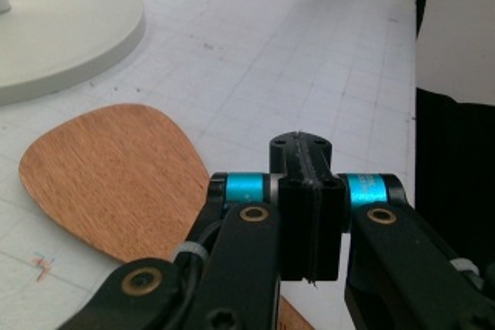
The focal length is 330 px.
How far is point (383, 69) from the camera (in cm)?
27.0
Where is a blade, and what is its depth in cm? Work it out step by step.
Location: (116, 169)
Edge pixels: (70, 231), (176, 125)
Apparent size = sqrt((176 - 70)**2 + (231 - 125)**2) = 150 px
Real size ~ 7.4 cm
Depth = focal length * real size / apparent size = 330 * 7.4 / 150 = 16.3 cm
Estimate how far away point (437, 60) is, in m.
1.665
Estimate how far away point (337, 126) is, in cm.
21.2
